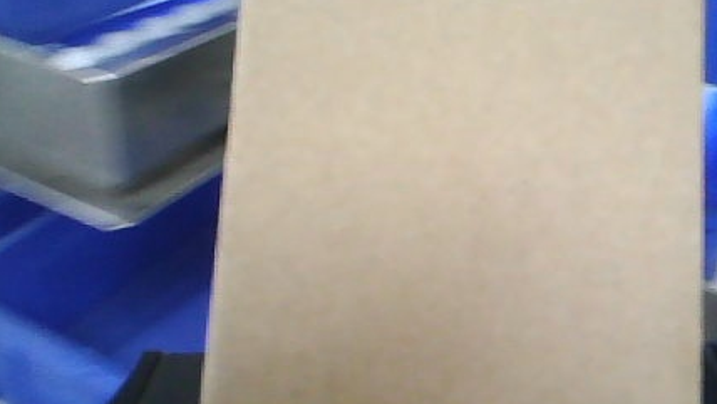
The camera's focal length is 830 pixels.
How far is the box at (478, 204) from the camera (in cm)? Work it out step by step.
Physical size ≈ 4.8 cm
Opposite edges: (221, 203), (701, 205)
Apparent size = √((701 - 221)² + (205 - 203)²) = 480 px
Distance = focal length · physical size / apparent size = 830 · 4.8 / 480 = 8.3 cm
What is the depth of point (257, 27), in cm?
8.6
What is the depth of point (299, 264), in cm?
8.2
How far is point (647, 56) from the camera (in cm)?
8.5
